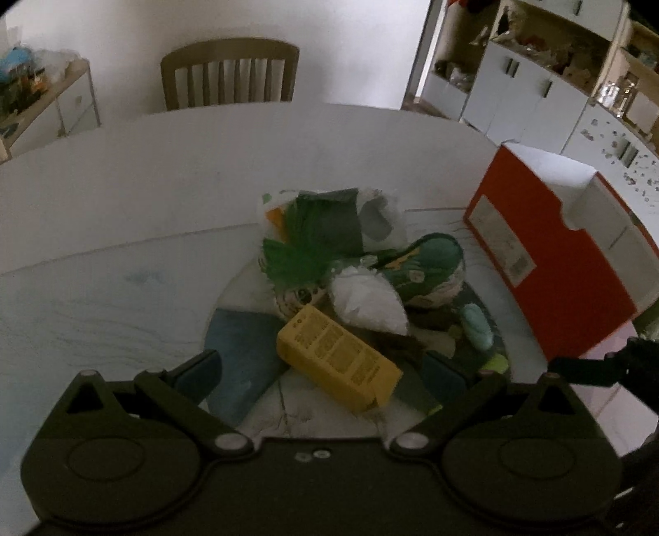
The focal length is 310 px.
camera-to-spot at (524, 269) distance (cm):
23
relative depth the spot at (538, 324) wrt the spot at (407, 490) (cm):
18
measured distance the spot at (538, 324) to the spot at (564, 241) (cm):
8
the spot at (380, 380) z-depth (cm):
16
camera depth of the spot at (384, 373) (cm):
16
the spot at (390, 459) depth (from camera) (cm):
5
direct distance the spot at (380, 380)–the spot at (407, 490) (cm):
12
